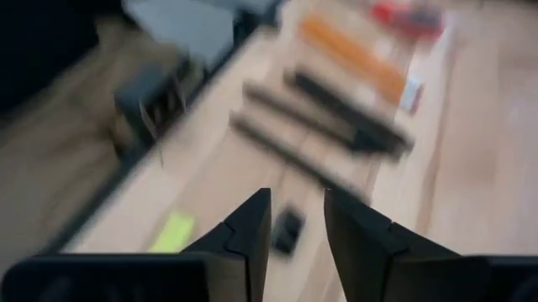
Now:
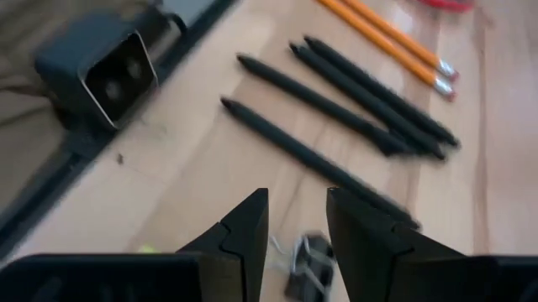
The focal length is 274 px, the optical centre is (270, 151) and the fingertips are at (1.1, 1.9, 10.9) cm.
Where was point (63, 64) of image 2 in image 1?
[129, 99]
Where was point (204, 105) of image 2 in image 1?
[217, 123]
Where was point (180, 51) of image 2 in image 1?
[202, 87]
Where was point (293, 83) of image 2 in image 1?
[285, 104]
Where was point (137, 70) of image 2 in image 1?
[173, 100]
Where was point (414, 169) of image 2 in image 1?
[375, 163]
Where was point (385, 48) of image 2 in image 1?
[362, 72]
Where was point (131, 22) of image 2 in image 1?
[169, 71]
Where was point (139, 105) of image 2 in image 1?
[171, 124]
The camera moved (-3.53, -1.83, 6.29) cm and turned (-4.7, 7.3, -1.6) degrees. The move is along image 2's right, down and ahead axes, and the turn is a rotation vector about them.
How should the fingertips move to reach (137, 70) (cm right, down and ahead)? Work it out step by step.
Same point in image 1: (173, 100)
Lens distortion: small
With the camera's turn undone = (173, 100) rotated by (4.7, -7.3, 1.6) degrees = (131, 69)
Parallax in x = 131 - 137 = -6 px, too small to triangulate
Estimated depth ~ 14.9 cm
Right of the camera = (x - centre x) * depth / focal length = (137 - 270) * 14.9 / 274 = -7.2 cm
Down from the camera = (y - centre y) * depth / focal length = (70 - 151) * 14.9 / 274 = -4.4 cm
Offset = (right, down, depth) - fingertips = (-7.2, -4.4, 14.9) - (1.1, 1.9, 10.9) = (-8.3, -6.3, 4.0) cm
Is that point where the fingertips would close? no
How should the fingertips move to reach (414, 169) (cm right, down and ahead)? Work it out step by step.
Same point in image 1: (375, 163)
Lens distortion: small
With the camera's turn undone = (375, 163) rotated by (4.7, -7.3, 1.6) degrees = (337, 143)
Parallax in x = 337 - 414 = -77 px
Pixels from centre = 337 - 270 = 67 px
Depth = (focal length * move right - pixels from centre * move ahead) / parallax = (274 * (-3.53) - 67 * 6.29) / (-77) = (-967.22 - 421.43) / (-77) = -1388.65 / (-77) = 18.0 cm
Right of the camera = (x - centre x) * depth / focal length = (414 - 270) * 18.0 / 274 = 9.5 cm
Down from the camera = (y - centre y) * depth / focal length = (169 - 151) * 18.0 / 274 = 1.2 cm
Offset = (right, down, depth) - fingertips = (9.5, 1.2, 18.0) - (1.1, 1.9, 10.9) = (8.4, -0.7, 7.1) cm
Is that point where the fingertips would close? no
